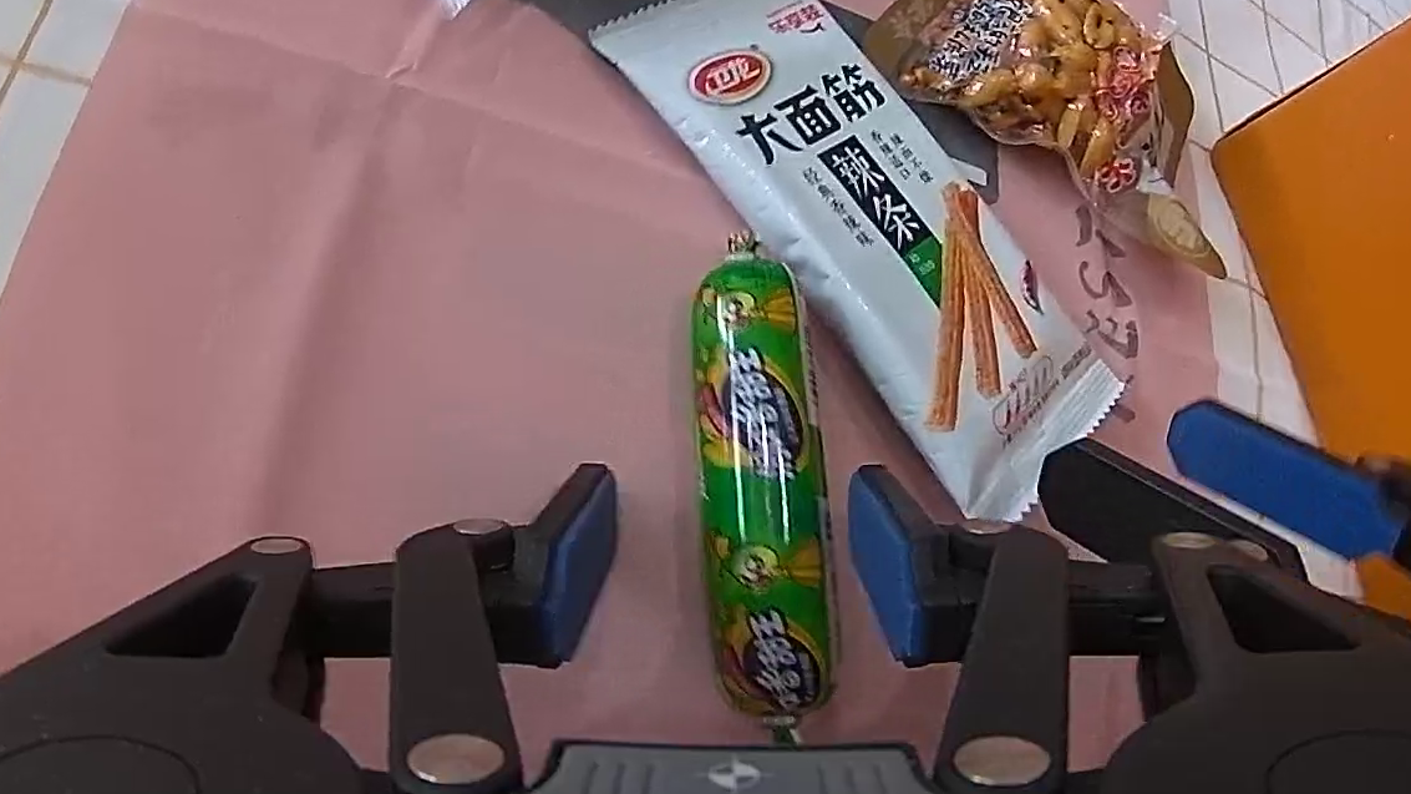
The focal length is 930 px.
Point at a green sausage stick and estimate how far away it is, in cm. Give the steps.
Position in the image: (764, 494)
Edges: (700, 488), (826, 480)
Size in pixels = √((826 − 700)² + (488 − 480)²) = 126 px
Physical size ≈ 2.1 cm
Distance = focal length × physical size ÷ size in pixels = 930 × 2.1 ÷ 126 = 15.5 cm
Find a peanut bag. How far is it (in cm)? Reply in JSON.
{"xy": [1046, 61], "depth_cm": 23.0}
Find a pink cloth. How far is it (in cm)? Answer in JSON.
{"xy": [253, 206], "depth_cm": 15.8}
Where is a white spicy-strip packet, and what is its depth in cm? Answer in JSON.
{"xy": [856, 206], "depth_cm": 19.6}
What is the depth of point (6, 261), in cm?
13.5
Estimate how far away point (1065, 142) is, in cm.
23.1
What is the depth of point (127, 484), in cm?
13.2
